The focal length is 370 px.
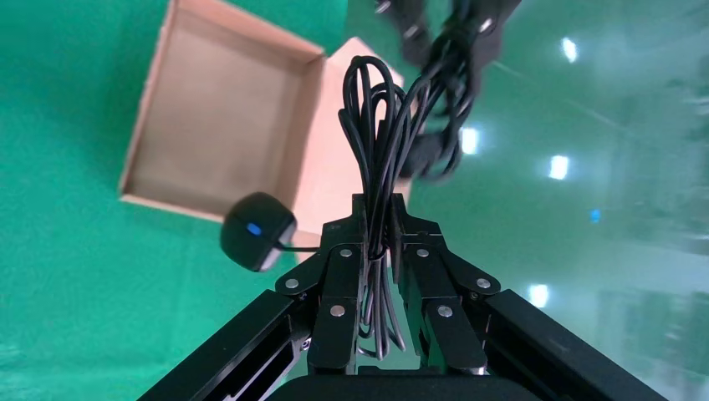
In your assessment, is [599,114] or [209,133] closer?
[209,133]

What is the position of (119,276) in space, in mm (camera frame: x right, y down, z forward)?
(-265, 80, 404)

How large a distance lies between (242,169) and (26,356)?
0.292 metres

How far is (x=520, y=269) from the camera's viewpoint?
78.5cm

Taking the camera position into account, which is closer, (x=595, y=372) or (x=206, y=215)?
(x=595, y=372)

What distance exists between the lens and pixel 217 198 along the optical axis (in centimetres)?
45.2

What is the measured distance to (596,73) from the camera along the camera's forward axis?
3.093 ft

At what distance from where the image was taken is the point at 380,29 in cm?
57.3

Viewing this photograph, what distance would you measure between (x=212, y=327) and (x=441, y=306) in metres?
0.436

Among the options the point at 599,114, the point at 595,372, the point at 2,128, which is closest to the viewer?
the point at 595,372

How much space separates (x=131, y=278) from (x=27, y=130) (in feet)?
0.597

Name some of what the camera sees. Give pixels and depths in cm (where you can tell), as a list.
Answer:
- mouse [257,230]
- box [217,126]: 45.1 cm

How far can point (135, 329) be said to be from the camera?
0.412 metres

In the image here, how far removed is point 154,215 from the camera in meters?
0.421

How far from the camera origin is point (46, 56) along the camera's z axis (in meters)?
0.369

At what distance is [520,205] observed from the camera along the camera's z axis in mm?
771

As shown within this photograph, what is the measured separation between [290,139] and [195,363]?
1.416 ft

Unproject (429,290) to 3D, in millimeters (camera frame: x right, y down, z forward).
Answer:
(19, 23, 98)
